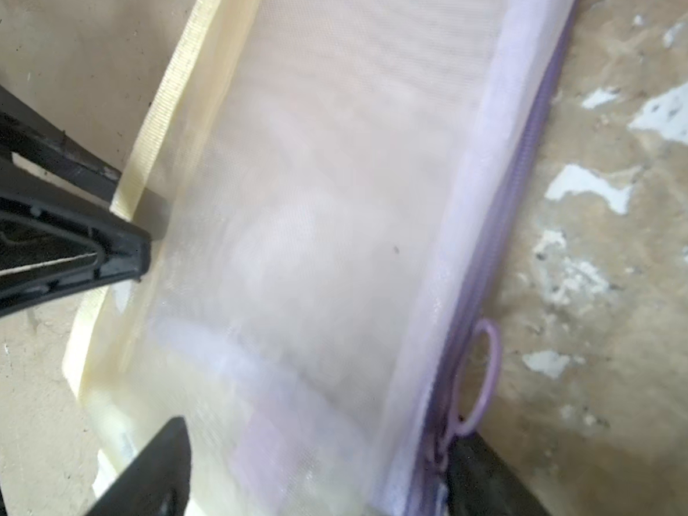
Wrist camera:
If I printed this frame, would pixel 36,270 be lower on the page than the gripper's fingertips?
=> No
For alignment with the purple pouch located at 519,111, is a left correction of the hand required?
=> No
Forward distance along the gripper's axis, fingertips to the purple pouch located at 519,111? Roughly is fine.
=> 4 centimetres
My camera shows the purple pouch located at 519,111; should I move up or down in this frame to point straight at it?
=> Up
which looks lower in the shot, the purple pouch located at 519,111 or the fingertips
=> The fingertips
